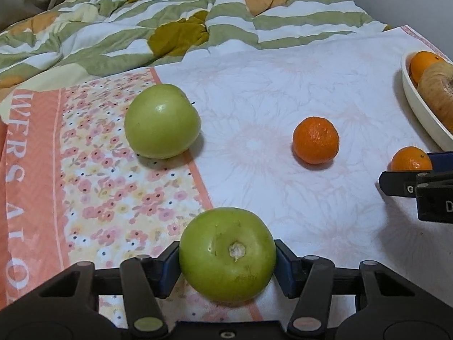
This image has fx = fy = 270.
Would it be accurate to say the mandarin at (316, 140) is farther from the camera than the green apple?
yes
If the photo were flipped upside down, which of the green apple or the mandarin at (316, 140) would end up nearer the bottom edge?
the mandarin
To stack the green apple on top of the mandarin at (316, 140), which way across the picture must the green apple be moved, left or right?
right
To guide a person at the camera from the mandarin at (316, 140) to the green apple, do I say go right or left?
left
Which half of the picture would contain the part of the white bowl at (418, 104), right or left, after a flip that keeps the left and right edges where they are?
right
